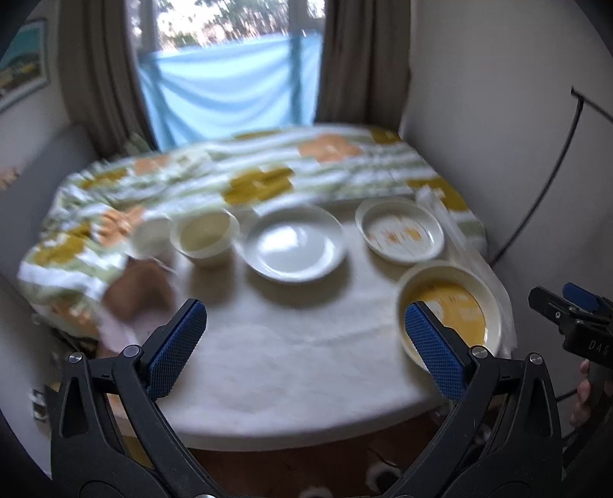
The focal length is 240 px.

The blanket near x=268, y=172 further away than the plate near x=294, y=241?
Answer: yes
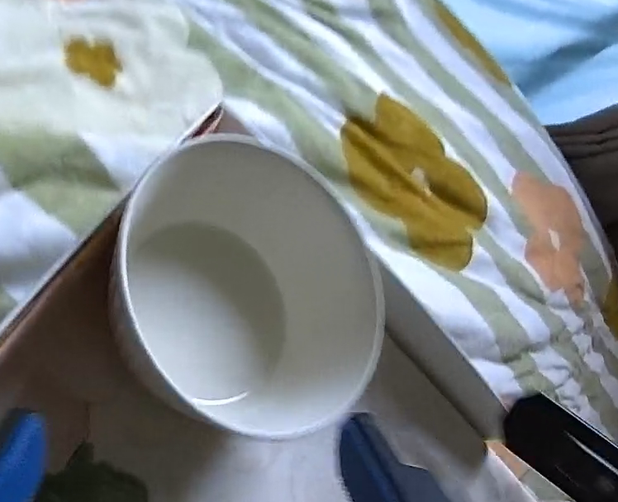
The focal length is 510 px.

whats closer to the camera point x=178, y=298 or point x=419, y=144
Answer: point x=178, y=298
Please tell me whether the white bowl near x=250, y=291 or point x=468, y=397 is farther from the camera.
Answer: point x=468, y=397
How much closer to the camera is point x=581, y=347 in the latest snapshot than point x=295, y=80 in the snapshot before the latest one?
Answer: 0.380 meters
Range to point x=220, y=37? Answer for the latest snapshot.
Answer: ~0.560 meters
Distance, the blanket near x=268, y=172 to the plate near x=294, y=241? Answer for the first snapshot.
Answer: ~0.572 meters
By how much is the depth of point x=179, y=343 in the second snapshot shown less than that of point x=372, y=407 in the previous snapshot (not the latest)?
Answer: 0.034 meters
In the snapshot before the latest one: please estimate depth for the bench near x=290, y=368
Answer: ~0.278 meters
